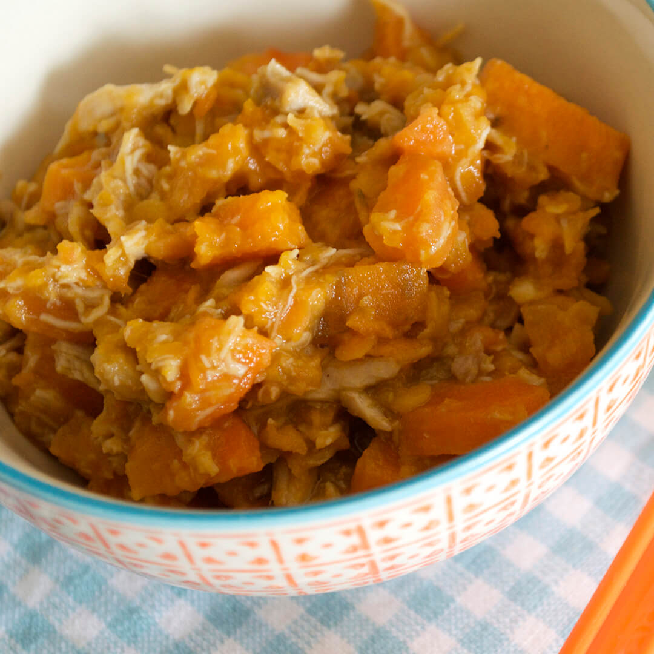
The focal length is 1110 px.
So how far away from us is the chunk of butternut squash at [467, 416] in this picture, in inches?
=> 7.6 in
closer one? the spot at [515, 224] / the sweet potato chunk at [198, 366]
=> the sweet potato chunk at [198, 366]
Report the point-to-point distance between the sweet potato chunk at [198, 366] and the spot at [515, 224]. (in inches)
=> 3.0 in
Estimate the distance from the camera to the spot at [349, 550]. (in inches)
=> 6.9 in
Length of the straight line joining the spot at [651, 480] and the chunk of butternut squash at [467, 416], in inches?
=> 2.2 in
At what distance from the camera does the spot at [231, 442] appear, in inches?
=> 7.8 in
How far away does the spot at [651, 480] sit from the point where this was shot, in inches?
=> 8.9 in
